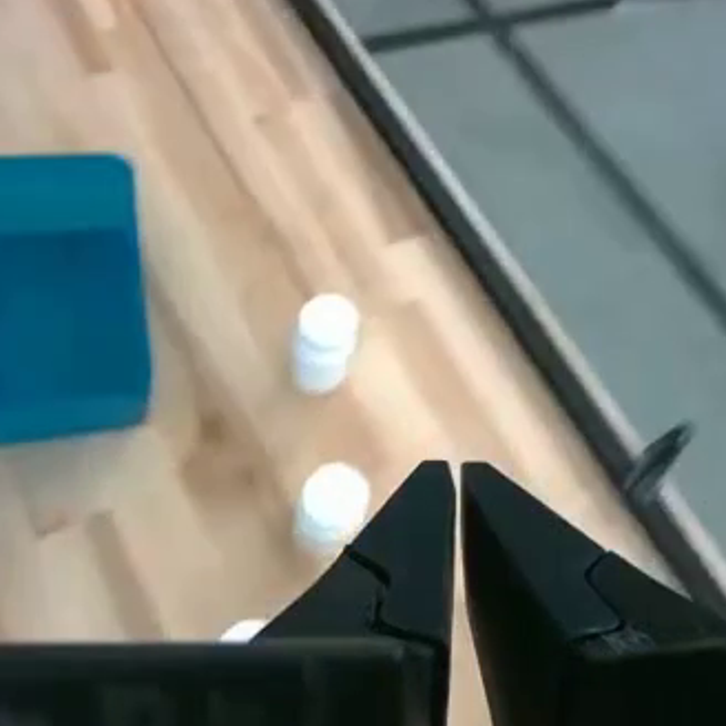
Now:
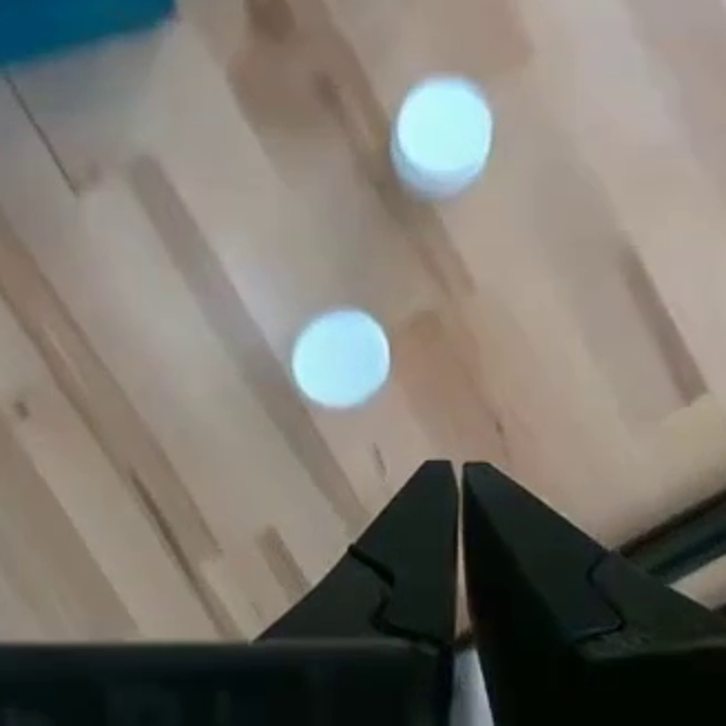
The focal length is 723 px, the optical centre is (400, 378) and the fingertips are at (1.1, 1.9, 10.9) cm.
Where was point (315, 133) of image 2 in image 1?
[235, 504]
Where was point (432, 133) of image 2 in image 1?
[327, 497]
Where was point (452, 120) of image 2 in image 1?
[342, 489]
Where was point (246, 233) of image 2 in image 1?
[173, 572]
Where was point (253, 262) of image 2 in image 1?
[175, 594]
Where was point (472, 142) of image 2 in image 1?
[356, 505]
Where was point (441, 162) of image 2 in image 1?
[330, 517]
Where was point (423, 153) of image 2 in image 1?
[321, 508]
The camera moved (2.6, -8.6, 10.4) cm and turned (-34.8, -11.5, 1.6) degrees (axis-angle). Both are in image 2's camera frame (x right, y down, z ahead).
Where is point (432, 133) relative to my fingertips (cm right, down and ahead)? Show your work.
Same point in image 1: (327, 497)
Lens distortion: small
Corrected for the turn = (327, 497) rotated by (34.8, 11.5, -1.6) degrees = (474, 32)
Disparity in y = 32 − 133 = -101 px
Pixels from centre = 32 − 378 = -346 px
Depth = (focal length × move down − pixels from centre × move ahead) / disparity = (723 × (-8.6) − (-346) × 10.4) / (-101) = (-6217.8 − (-3598.4)) / (-101) = -2619.4 / (-101) = 25.9 cm
Right of the camera = (x − centre x) × depth / focal length = (432 − 400) × 25.9 / 723 = 1.1 cm
Down from the camera = (y − centre y) × depth / focal length = (133 − 378) × 25.9 / 723 = -8.8 cm
From the fingertips = (right, down, depth) − fingertips = (1.1, -8.8, 25.9) − (1.1, 1.9, 10.9) = (0.0, -10.7, 15.0) cm
If I closed now, would that point be between the fingertips? no
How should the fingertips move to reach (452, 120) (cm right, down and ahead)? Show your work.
Same point in image 1: (342, 489)
Lens distortion: small
Corrected for the turn = (342, 489) rotated by (34.8, 11.5, -1.6) degrees = (491, 22)
Disparity in y = 22 − 120 = -98 px
Pixels from centre = 22 − 378 = -356 px
Depth = (focal length × move down − pixels from centre × move ahead) / disparity = (723 × (-8.6) − (-356) × 10.4) / (-98) = (-6217.8 − (-3702.4)) / (-98) = -2515.4 / (-98) = 25.7 cm
Right of the camera = (x − centre x) × depth / focal length = (452 − 400) × 25.7 / 723 = 1.8 cm
Down from the camera = (y − centre y) × depth / focal length = (120 − 378) × 25.7 / 723 = -9.2 cm
From the fingertips = (right, down, depth) − fingertips = (1.8, -9.2, 25.7) − (1.1, 1.9, 10.9) = (0.7, -11.1, 14.8) cm
If I closed now, would that point be between the fingertips? no
